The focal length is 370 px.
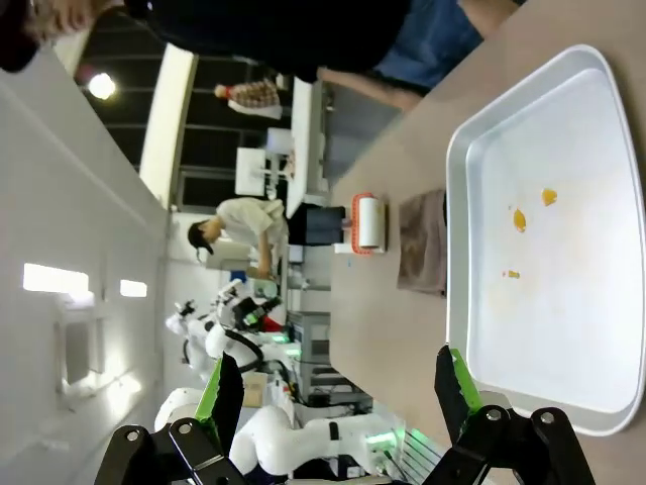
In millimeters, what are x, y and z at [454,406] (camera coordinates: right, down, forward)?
(50, 55, 118)

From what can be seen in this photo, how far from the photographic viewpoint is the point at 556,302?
35.6 centimetres

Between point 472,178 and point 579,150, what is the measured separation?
214 millimetres

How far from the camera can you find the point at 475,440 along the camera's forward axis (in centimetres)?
8.9

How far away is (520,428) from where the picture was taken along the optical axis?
0.095 m

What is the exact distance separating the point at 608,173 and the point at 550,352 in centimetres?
21.1

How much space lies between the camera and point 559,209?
35.3 cm

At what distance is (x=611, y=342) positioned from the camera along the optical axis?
26.3 centimetres

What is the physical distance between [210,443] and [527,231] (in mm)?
454

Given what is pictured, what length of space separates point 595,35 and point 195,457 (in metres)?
0.460

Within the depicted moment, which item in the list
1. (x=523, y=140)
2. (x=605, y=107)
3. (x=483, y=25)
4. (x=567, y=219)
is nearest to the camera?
(x=605, y=107)

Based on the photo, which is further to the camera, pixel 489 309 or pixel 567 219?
pixel 489 309

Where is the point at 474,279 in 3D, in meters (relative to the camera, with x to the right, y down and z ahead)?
(0.237, 0.037, 0.508)

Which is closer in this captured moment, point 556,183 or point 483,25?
point 556,183

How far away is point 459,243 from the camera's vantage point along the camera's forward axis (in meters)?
0.513

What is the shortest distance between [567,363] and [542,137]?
265 millimetres

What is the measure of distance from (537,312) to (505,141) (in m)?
0.242

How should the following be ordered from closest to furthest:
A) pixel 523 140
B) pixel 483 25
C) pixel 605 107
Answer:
pixel 605 107, pixel 523 140, pixel 483 25

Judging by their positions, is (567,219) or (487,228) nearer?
(567,219)

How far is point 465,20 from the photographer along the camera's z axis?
1.726 feet

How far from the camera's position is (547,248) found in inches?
14.82

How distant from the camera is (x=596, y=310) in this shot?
0.291m

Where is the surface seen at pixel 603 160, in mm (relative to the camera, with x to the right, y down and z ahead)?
(287, -93, 277)
